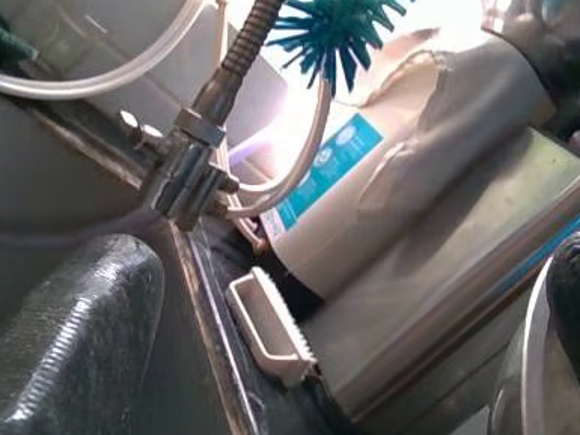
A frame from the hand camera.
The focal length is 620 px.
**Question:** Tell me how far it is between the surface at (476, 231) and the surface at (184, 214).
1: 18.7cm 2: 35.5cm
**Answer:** 1

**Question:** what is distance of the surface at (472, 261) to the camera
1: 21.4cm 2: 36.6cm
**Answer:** 2

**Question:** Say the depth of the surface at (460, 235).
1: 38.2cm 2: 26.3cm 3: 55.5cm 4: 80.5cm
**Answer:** 1

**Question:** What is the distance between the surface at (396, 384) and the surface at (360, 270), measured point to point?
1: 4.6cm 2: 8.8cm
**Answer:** 2

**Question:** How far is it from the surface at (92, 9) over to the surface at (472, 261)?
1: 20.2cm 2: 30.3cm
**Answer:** 2

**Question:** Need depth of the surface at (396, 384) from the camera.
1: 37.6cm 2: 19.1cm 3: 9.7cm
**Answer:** 1

